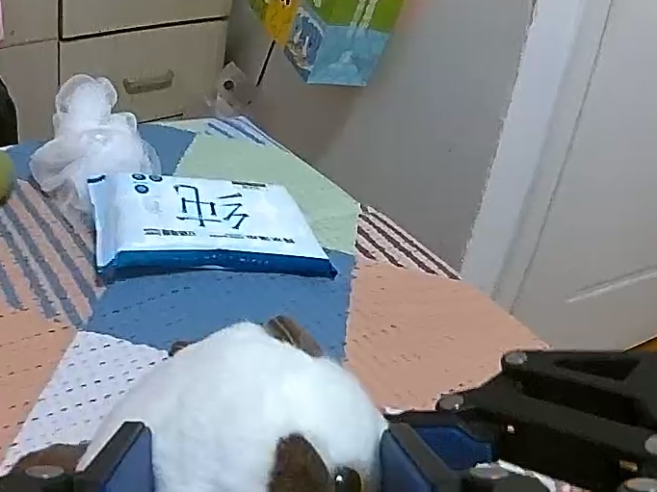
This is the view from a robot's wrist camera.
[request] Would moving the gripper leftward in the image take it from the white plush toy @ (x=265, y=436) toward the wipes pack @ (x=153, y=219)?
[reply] yes
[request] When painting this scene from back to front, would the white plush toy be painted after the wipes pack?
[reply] yes
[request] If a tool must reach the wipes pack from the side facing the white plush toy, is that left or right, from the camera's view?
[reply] right
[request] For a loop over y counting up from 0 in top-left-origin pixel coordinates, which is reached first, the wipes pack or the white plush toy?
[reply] the wipes pack
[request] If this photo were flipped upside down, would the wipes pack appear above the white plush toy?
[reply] no
